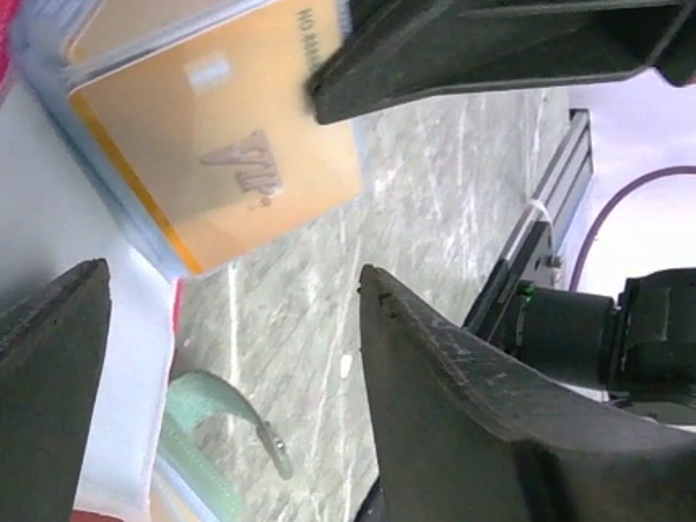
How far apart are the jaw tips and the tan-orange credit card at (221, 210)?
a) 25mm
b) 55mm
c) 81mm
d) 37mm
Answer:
a)
